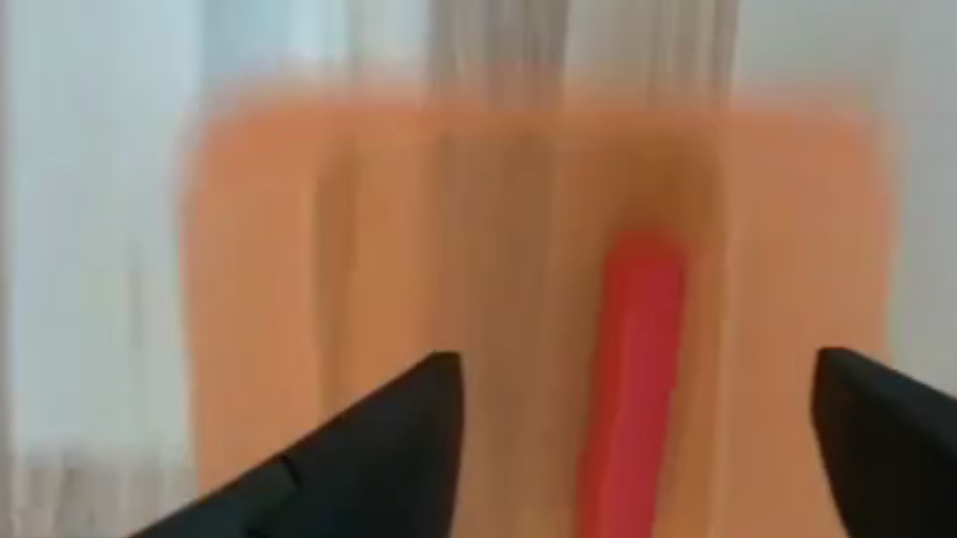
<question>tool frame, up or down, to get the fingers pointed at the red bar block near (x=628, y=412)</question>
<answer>down</answer>
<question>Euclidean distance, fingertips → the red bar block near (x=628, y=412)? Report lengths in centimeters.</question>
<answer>9.9</answer>
